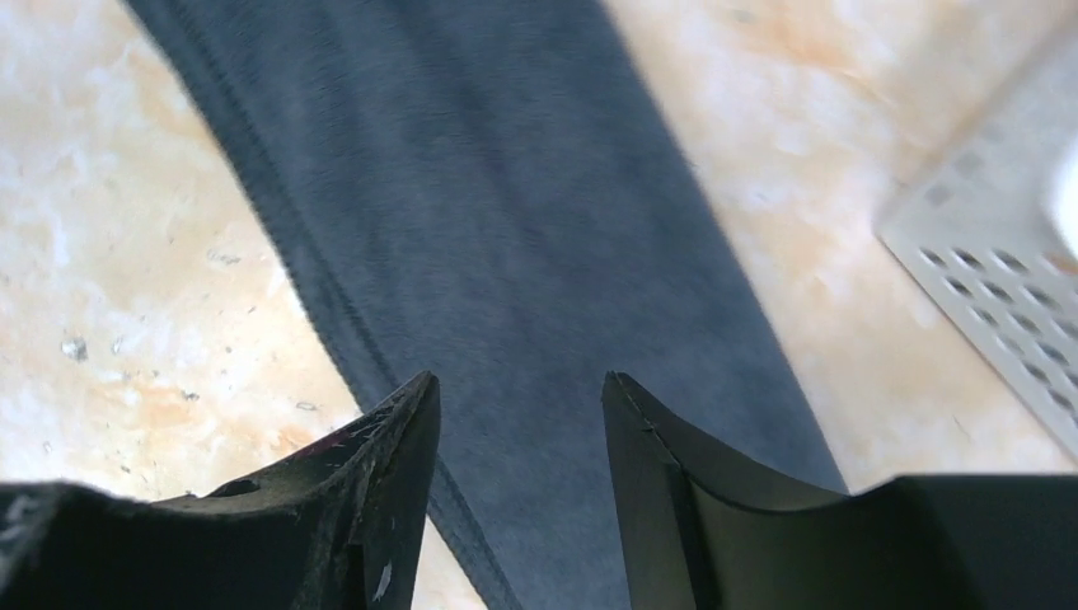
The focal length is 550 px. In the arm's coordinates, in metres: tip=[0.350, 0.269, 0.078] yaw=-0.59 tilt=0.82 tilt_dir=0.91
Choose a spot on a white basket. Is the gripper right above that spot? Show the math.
White basket: at (971, 238)
Where the gripper would land: (515, 354)
Gap right in the picture ~ 0.146 m
Gap up in the picture ~ 0.043 m
Picture right, in the arm's axes = (cos(yaw), sin(yaw)) = (cos(-0.59), sin(-0.59)) = (0.831, -0.556)
Picture up, in the arm's axes = (-sin(yaw), cos(yaw)) = (0.556, 0.831)
Move = gap right * picture right + gap up * picture up = 0.146 * (0.831, -0.556) + 0.043 * (0.556, 0.831) = (0.145, -0.045) m
New position = tip + move = (0.350, 0.269) + (0.145, -0.045) = (0.495, 0.224) m
Distance to move = sqrt(0.145**2 + (-0.045)**2) = 0.152 m
Lined up (within 0.02 m)? 0.152 >= 0.02, so no
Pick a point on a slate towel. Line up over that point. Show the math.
Slate towel: at (439, 130)
Where the gripper would land: (515, 354)
Gap right in the picture ~ -0.028 m
Gap up in the picture ~ 0.083 m
Picture right, in the arm's axes = (cos(yaw), sin(yaw)) = (cos(-0.59), sin(-0.59)) = (0.831, -0.556)
Picture up, in the arm's axes = (-sin(yaw), cos(yaw)) = (0.556, 0.831)
Move = gap right * picture right + gap up * picture up = -0.028 * (0.831, -0.556) + 0.083 * (0.556, 0.831) = (0.023, 0.085) m
New position = tip + move = (0.350, 0.269) + (0.023, 0.085) = (0.373, 0.354) m
Distance to move = sqrt(0.023**2 + 0.085**2) = 0.088 m
Lined up before the move (within 0.02 m)? 0.088 >= 0.02, so no
